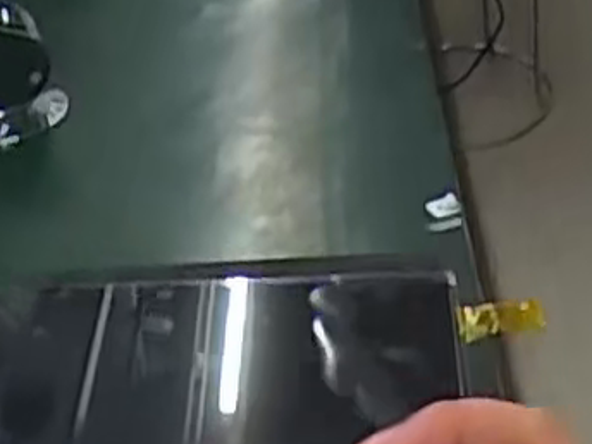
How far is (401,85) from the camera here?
0.594m

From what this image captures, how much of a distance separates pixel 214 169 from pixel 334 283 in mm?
137

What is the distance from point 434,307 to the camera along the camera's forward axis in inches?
12.85

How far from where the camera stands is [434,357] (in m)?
0.312

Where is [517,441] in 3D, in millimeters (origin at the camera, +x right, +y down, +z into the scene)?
(43, 43, 224)

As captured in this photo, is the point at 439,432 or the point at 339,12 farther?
the point at 339,12

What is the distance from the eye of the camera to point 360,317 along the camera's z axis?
12.68 inches

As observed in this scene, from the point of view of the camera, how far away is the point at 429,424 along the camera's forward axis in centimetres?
22.1

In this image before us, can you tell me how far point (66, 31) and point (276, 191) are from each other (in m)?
0.701

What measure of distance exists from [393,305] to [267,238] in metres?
0.100

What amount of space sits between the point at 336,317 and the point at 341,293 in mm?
14

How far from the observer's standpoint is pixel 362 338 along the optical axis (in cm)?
31.5

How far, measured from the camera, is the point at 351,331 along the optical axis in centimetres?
31.7

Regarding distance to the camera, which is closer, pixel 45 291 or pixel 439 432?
pixel 439 432

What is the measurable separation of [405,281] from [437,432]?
0.118 meters

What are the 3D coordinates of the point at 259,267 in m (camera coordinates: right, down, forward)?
(-0.012, 0.014, 0.356)

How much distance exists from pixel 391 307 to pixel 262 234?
103 millimetres

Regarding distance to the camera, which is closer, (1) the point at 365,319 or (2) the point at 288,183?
(1) the point at 365,319

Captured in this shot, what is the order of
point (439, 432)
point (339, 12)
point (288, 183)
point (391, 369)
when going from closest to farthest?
point (439, 432) → point (391, 369) → point (288, 183) → point (339, 12)

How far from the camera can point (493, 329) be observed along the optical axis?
0.322 metres

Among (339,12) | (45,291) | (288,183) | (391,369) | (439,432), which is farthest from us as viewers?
(339,12)

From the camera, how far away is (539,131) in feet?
8.044

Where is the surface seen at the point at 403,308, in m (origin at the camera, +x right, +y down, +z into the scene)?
(0.031, 0.025, 0.327)
